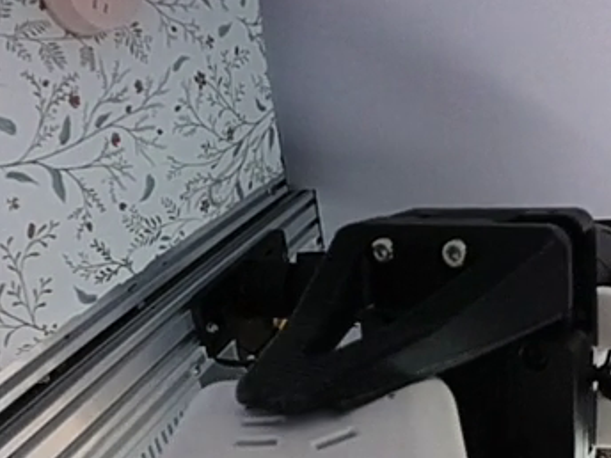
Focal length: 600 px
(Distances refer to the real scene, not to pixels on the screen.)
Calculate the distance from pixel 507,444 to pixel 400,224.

6.9 cm

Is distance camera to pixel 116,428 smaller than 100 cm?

yep

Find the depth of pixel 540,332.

14.9 cm

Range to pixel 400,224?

15.4 cm

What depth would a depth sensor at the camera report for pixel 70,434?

44.3 cm

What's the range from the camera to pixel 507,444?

15.5 cm

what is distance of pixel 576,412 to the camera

14.2 cm

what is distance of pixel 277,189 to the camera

78.8 cm

